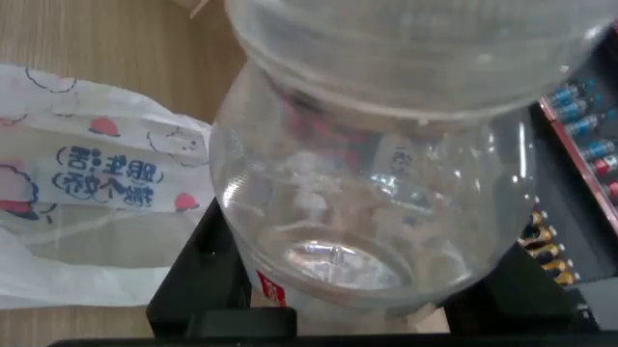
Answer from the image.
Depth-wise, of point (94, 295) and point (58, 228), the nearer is point (94, 295).
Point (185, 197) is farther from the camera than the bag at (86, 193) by 7 cm.
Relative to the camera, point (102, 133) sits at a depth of 35 cm.
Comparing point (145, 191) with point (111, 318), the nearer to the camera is point (111, 318).
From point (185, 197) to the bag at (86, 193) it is 11 cm.
